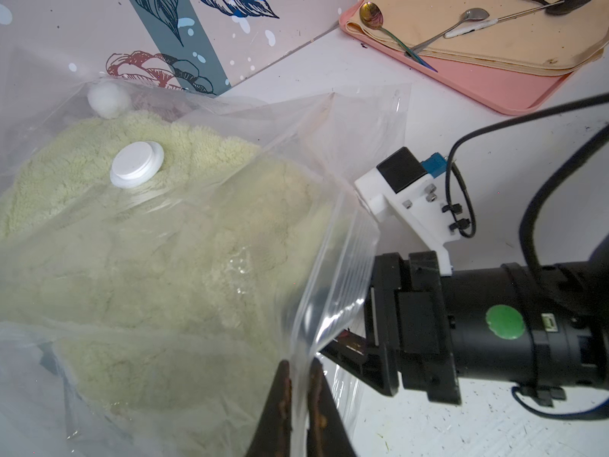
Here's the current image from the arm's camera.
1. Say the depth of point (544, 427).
It's roughly 8.9 in from the lens.
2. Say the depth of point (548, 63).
It's roughly 15.1 in from the lens.
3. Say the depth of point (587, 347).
It's roughly 4.5 in from the lens.
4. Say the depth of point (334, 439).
It's roughly 2.5 in from the lens.
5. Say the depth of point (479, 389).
It's roughly 9.6 in from the lens.
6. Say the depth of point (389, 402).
It's roughly 9.9 in from the lens.
